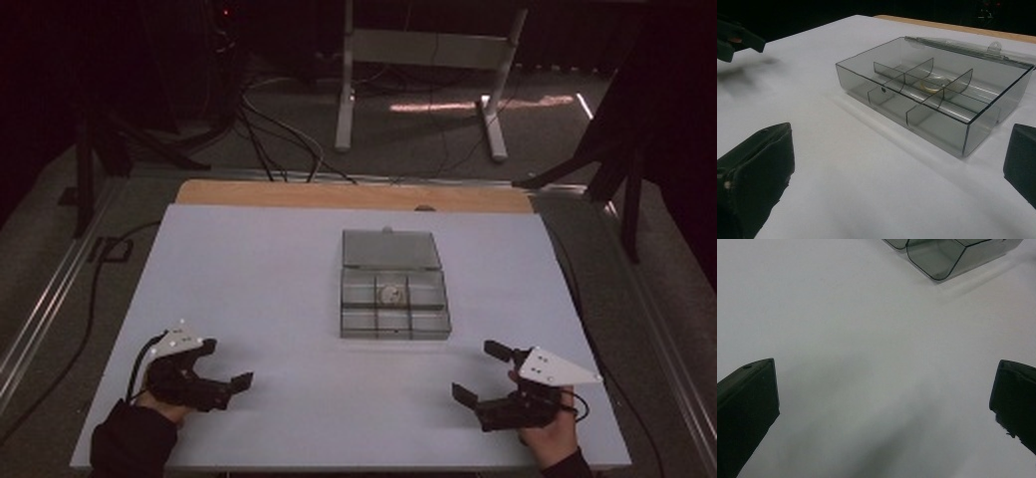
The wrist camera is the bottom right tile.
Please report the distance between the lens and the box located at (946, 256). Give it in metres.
About 0.219 metres
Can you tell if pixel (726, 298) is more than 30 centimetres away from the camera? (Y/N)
N
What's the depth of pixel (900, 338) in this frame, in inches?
About 7.1 inches
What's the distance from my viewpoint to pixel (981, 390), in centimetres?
About 17.3 centimetres
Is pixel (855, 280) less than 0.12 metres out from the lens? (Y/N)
N
